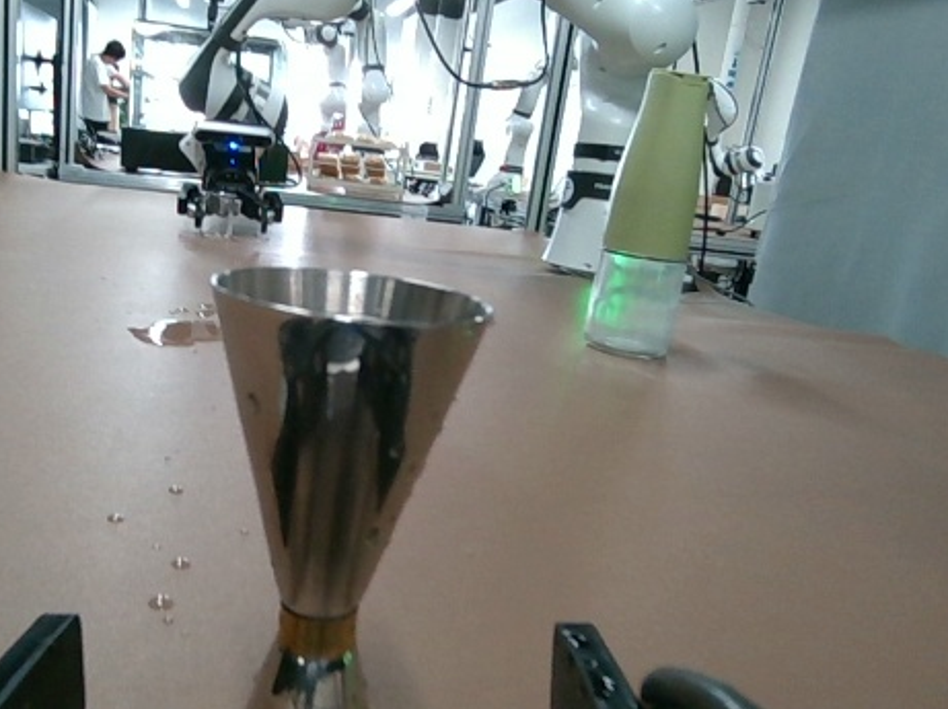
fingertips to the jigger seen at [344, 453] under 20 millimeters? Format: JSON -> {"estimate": false}
